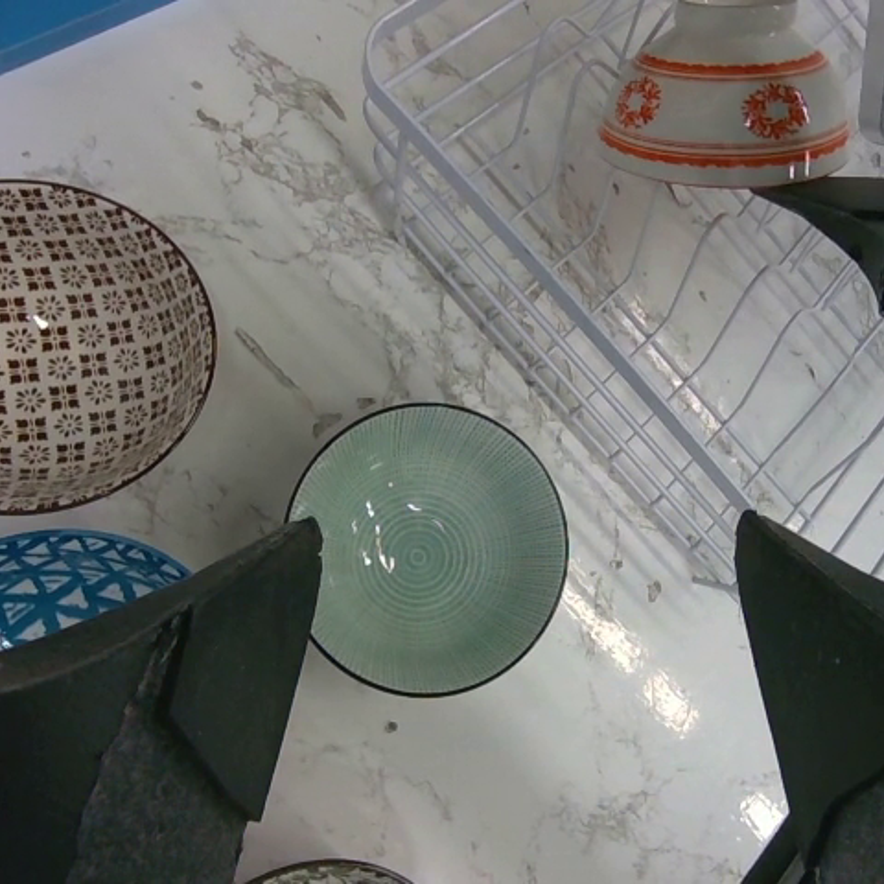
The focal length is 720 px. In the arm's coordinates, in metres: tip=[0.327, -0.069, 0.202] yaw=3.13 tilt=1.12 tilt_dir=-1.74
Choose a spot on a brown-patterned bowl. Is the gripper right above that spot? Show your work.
Brown-patterned bowl: pixel (74, 332)
Going straight down, the gripper lands at: (404, 570)
Error right in the image ≈ -0.138 m
Error up in the image ≈ 0.092 m
Image right, in the arm's axes = (cos(yaw), sin(yaw)) = (cos(3.13), sin(3.13)) = (-1.000, 0.012)
Image up, in the arm's axes = (-sin(yaw), cos(yaw)) = (-0.012, -1.000)
Move = error right × image right + error up × image up = -0.138 × (-1.000, 0.012) + 0.092 × (-0.012, -1.000) = (0.137, -0.094) m
Target = tip + move = (0.327, -0.069) + (0.137, -0.094) = (0.464, -0.163) m
Distance to move = √(0.137² + (-0.094)²) = 0.166 m
Lined up (within 0.02 m)? 0.166 ≥ 0.02, so no
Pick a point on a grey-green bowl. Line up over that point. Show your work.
Grey-green bowl: pixel (439, 514)
Going straight down, the gripper lands at: (404, 570)
Error right in the image ≈ 0.015 m
Error up in the image ≈ 0.025 m
Image right, in the arm's axes = (cos(yaw), sin(yaw)) = (cos(3.13), sin(3.13)) = (-1.000, 0.012)
Image up, in the arm's axes = (-sin(yaw), cos(yaw)) = (-0.012, -1.000)
Move = error right × image right + error up × image up = 0.015 × (-1.000, 0.012) + 0.025 × (-0.012, -1.000) = (-0.015, -0.025) m
Target = tip + move = (0.327, -0.069) + (-0.015, -0.025) = (0.312, -0.094) m
Distance to move = √((-0.015)² + (-0.025)²) = 0.029 m
Lined up before moving (within 0.02 m)? 0.029 ≥ 0.02, so no
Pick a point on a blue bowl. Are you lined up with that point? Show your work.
Blue bowl: pixel (13, 590)
Going straight down, the gripper lands at: (404, 570)
Error right in the image ≈ -0.142 m
Error up in the image ≈ -0.010 m
Image right, in the arm's axes = (cos(yaw), sin(yaw)) = (cos(3.13), sin(3.13)) = (-1.000, 0.012)
Image up, in the arm's axes = (-sin(yaw), cos(yaw)) = (-0.012, -1.000)
Move = error right × image right + error up × image up = -0.142 × (-1.000, 0.012) + (-0.010) × (-0.012, -1.000) = (0.142, 0.008) m
Target = tip + move = (0.327, -0.069) + (0.142, 0.008) = (0.469, -0.061) m
Distance to move = √(0.142² + 0.008²) = 0.142 m
Lined up (within 0.02 m)? 0.142 ≥ 0.02, so no
